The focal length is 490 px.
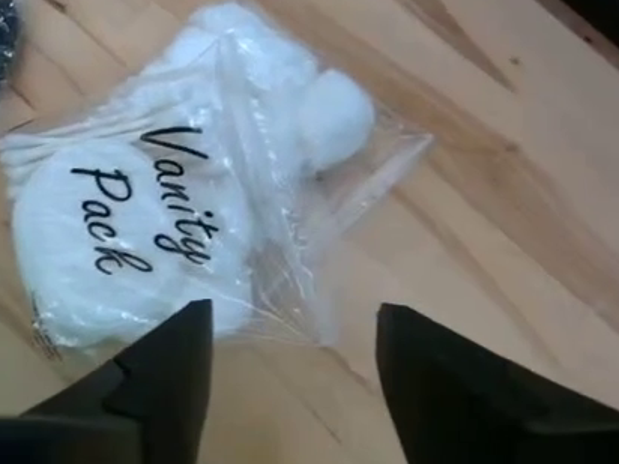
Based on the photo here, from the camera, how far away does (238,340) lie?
0.175m

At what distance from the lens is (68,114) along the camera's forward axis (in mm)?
175

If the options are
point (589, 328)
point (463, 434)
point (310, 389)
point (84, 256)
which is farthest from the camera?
point (589, 328)

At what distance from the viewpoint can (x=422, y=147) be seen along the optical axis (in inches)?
7.88

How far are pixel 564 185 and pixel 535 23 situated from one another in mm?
70

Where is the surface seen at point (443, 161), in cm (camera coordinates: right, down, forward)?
(5.2, -2.8, 20.1)

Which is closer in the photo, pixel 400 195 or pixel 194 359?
pixel 194 359

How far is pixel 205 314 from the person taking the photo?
9.6 cm

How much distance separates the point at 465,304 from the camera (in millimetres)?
194

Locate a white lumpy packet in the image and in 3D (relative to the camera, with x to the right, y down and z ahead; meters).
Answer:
(157,219), at (-0.046, -0.004, 0.143)

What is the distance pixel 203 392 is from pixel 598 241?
179mm

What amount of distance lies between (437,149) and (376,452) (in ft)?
0.386

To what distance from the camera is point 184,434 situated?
0.079 m

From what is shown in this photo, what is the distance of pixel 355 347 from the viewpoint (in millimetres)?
183

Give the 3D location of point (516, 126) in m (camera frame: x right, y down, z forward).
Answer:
(0.083, -0.043, 0.209)

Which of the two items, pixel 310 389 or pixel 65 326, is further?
pixel 310 389

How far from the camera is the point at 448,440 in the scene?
7.8 cm

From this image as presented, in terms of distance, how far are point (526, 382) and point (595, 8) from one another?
0.203 meters
